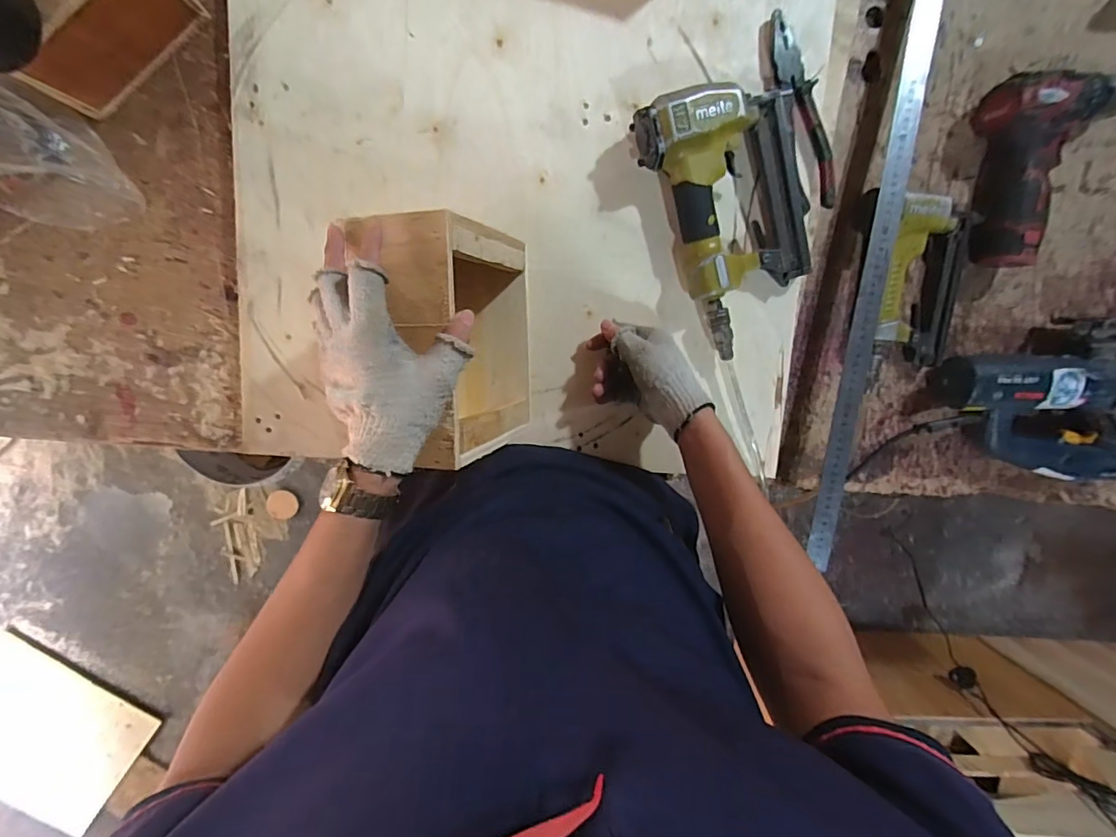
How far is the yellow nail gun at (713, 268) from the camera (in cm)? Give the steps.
Opposite edges: (699, 85), (729, 361)
True size parallel to the image plane ≈ 29.1 cm
Size in the image = √((729 - 699)² + (361 - 85)²) = 278 px
Focal length ≈ 500 px
Depth = focal length · true size / size in the image = 500 · 29.1 / 278 = 52.3 cm
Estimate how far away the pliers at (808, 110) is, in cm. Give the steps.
Opposite edges: (769, 19), (835, 194)
True size parallel to the image plane ≈ 19.6 cm
Size in the image = √((835 - 769)² + (194 - 19)²) = 187 px
Depth = focal length · true size / size in the image = 500 · 19.6 / 187 = 52.4 cm
